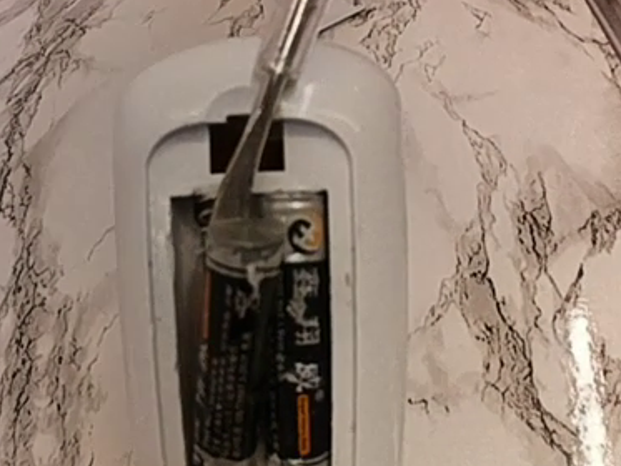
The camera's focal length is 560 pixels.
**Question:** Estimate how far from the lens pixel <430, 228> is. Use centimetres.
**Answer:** 20 cm

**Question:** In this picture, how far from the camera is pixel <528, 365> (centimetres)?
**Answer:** 17 cm

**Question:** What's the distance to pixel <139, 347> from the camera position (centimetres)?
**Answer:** 8 cm

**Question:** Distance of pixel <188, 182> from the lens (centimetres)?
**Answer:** 8 cm

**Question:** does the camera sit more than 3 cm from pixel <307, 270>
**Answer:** Yes

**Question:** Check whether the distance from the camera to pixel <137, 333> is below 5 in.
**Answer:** Yes

